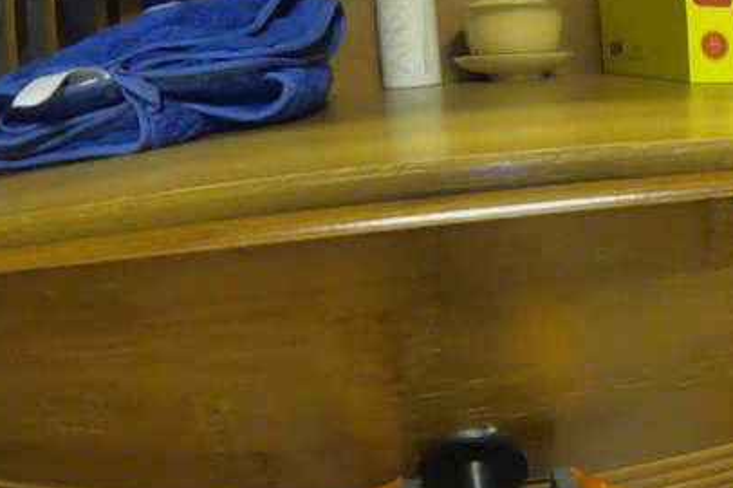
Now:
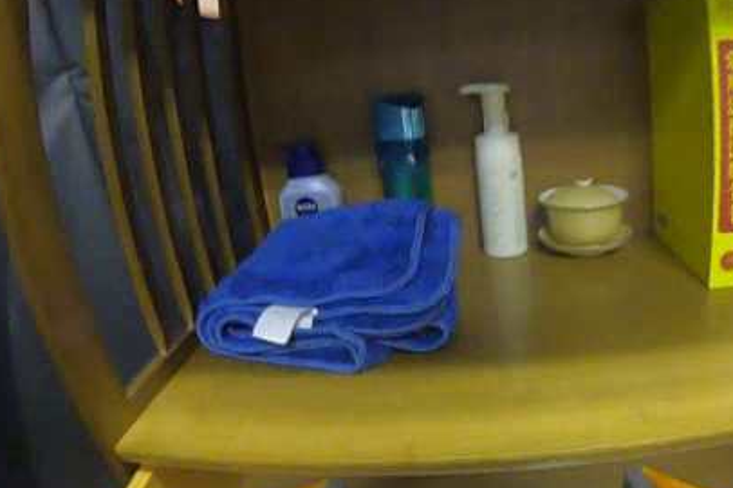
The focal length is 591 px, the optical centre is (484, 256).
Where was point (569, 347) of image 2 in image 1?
[485, 107]
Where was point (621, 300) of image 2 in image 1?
[563, 99]
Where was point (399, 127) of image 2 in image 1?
out of view
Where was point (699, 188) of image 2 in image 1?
out of view
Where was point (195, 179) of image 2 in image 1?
out of view
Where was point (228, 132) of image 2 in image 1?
out of view
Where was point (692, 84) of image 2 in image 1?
out of view
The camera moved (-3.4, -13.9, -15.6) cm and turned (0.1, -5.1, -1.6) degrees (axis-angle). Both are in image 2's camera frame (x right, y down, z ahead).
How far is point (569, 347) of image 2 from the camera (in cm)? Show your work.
Match in image 1: (485, 107)
Lens distortion: too large to triangulate
Depth by eye ≈ 39.1 cm
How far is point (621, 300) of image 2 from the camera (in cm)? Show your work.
Match in image 1: (563, 99)
Lens distortion: too large to triangulate
Depth by eye ≈ 45.7 cm
